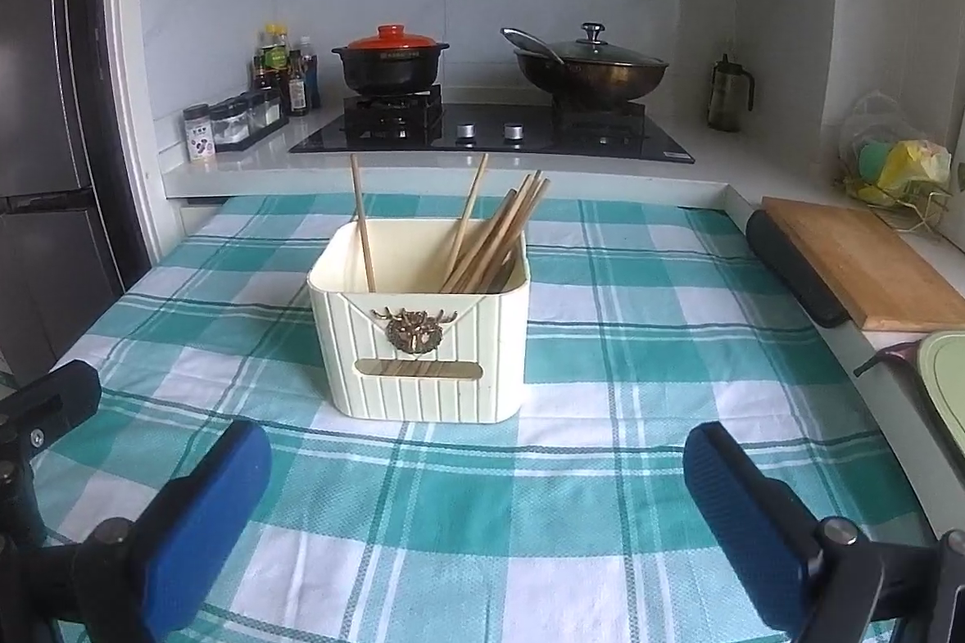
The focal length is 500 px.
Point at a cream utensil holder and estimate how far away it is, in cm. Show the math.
Location: (408, 352)
Endpoints: (314, 316), (526, 322)
Span in pixels = sqrt((526 - 314)**2 + (322 - 316)**2) = 212 px
Physical span ~ 15.4 cm
Distance = focal length * physical span / span in pixels = 500 * 15.4 / 212 = 36.3 cm
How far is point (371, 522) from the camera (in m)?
0.312
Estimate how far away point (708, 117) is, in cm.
114.6
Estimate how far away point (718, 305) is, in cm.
54.0
